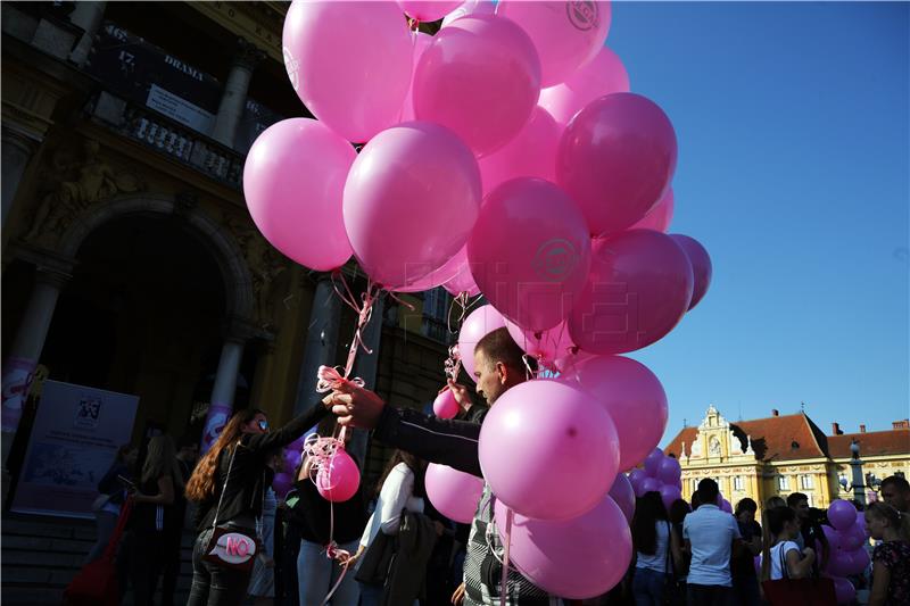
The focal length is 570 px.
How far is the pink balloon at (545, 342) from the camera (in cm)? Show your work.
Opposite edges: (505, 320), (570, 353)
Physical size ≈ 33.9 cm
Size in the image = √((570 - 505)² + (353 - 320)²) = 73 px
Distance from the camera = focal length × physical size / size in the image = 570 × 33.9 / 73 = 264.7 cm
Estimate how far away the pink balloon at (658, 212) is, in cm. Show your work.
Opposite edges: (672, 188), (635, 228)
Physical size ≈ 29.3 cm
Size in the image = √((672 - 635)² + (228 - 188)²) = 54 px
Distance from the camera = focal length × physical size / size in the image = 570 × 29.3 / 54 = 309.3 cm
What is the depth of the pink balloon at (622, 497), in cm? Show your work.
Opposite edges: (619, 473), (630, 521)
Physical size ≈ 22.8 cm
Size in the image = √((630 - 619)² + (521 - 473)²) = 49 px
Distance from the camera = focal length × physical size / size in the image = 570 × 22.8 / 49 = 265.2 cm
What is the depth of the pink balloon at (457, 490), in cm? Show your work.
Opposite edges: (424, 483), (478, 504)
Physical size ≈ 26.7 cm
Size in the image = √((478 - 424)² + (504 - 483)²) = 58 px
Distance from the camera = focal length × physical size / size in the image = 570 × 26.7 / 58 = 262.4 cm
